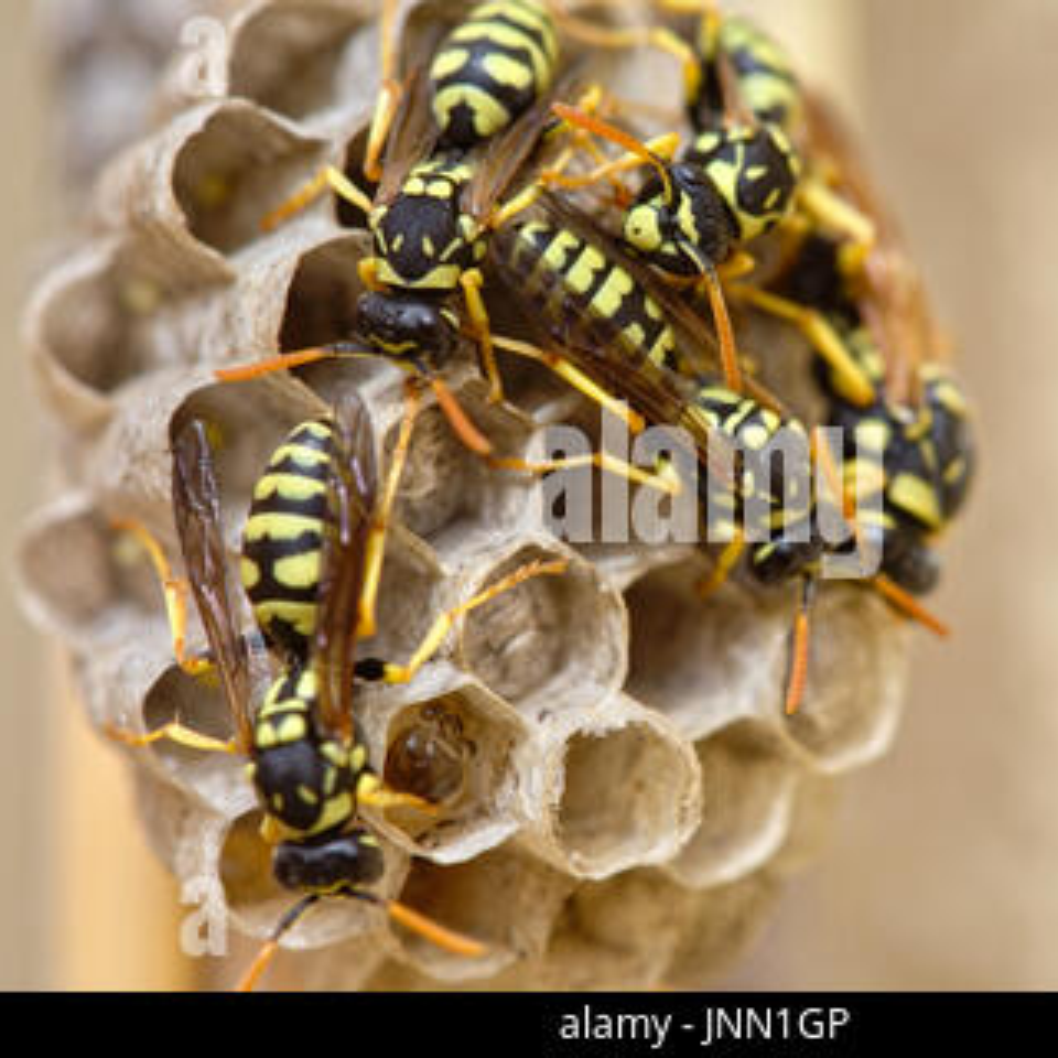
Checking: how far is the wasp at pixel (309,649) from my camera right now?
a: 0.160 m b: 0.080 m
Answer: b
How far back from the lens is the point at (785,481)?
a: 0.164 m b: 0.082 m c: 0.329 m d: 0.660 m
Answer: b
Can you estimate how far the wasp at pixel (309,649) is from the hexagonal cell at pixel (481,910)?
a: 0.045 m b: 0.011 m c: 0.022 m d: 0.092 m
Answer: b
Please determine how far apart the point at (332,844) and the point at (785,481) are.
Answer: 0.017 m.
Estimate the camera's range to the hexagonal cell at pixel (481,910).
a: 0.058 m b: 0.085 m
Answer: b
